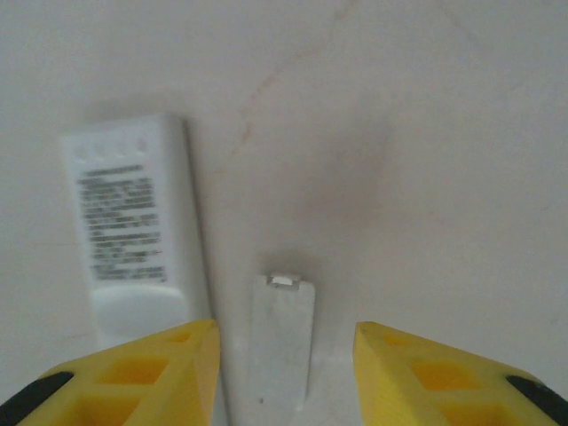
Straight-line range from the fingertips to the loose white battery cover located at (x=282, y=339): 4.9 cm.
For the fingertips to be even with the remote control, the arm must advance 4.3 cm.
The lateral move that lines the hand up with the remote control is 6.1 cm left.
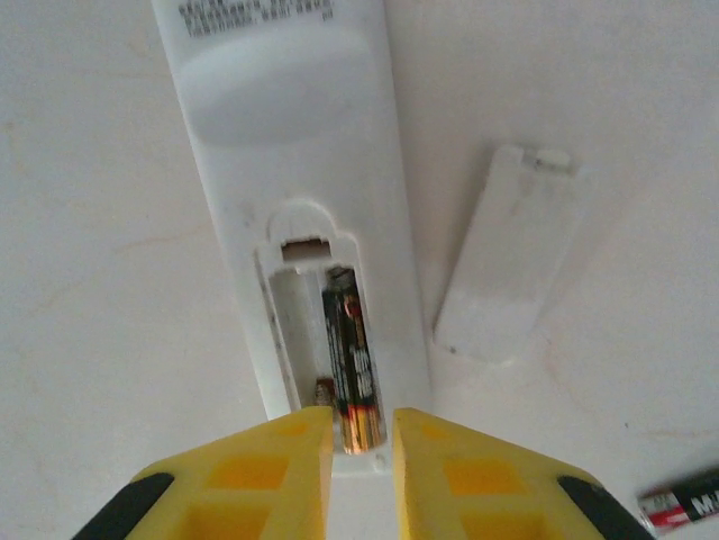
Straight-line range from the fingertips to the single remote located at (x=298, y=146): 6.2 cm.
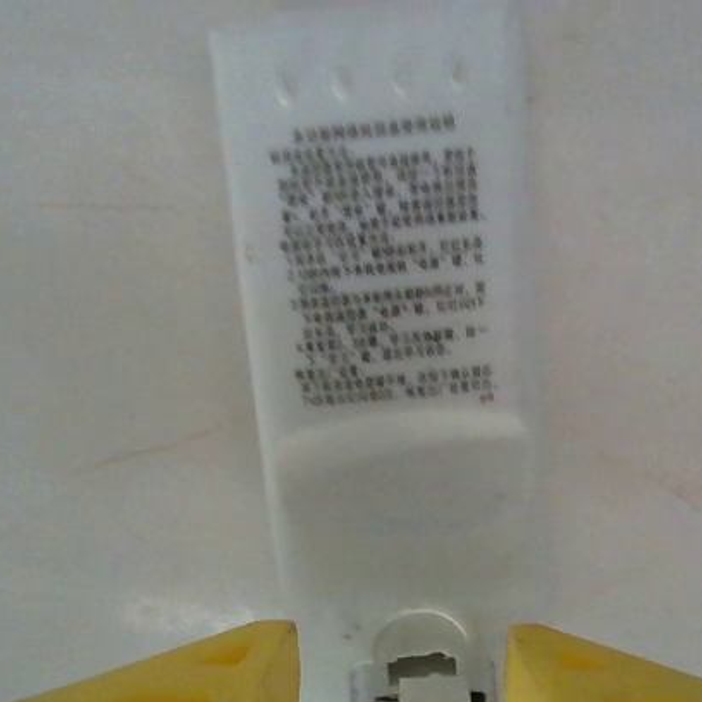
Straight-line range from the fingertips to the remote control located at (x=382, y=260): 5.8 cm.
